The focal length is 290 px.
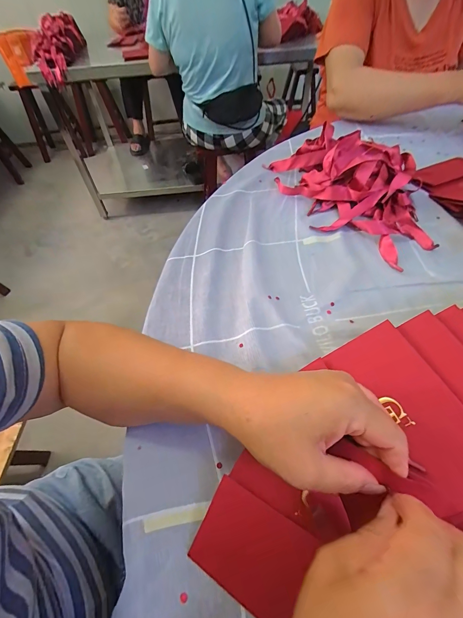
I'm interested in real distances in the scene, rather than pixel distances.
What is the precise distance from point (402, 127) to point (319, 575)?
0.801m

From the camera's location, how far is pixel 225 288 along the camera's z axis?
0.381 metres

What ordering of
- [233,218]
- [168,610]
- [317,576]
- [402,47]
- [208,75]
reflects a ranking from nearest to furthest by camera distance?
[317,576] < [168,610] < [233,218] < [402,47] < [208,75]

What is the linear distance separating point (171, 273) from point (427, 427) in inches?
13.28

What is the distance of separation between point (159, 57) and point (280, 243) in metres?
1.364

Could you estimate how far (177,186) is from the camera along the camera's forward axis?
1923 millimetres

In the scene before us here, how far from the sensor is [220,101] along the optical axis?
117.7cm

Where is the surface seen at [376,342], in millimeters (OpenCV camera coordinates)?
(134, 31, 265)

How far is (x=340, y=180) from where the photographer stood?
0.474 m

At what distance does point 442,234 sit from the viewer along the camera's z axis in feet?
1.434

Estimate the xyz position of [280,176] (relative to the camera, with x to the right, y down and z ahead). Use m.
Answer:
(0.096, -0.258, 0.557)

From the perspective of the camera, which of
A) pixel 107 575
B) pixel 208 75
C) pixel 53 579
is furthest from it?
pixel 208 75

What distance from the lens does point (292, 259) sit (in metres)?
0.420

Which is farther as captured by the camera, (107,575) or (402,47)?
(402,47)

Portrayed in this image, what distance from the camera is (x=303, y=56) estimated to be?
1389mm

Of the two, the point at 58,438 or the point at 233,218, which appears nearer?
the point at 233,218

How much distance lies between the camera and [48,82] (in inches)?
57.67

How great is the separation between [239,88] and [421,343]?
127.7 centimetres

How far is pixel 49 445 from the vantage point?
1079 millimetres

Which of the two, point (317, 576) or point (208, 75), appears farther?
point (208, 75)

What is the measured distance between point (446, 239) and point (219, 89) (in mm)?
1113

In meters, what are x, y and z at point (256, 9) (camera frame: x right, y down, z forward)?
(0.086, -1.025, 0.980)

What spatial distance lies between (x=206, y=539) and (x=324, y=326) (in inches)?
9.39
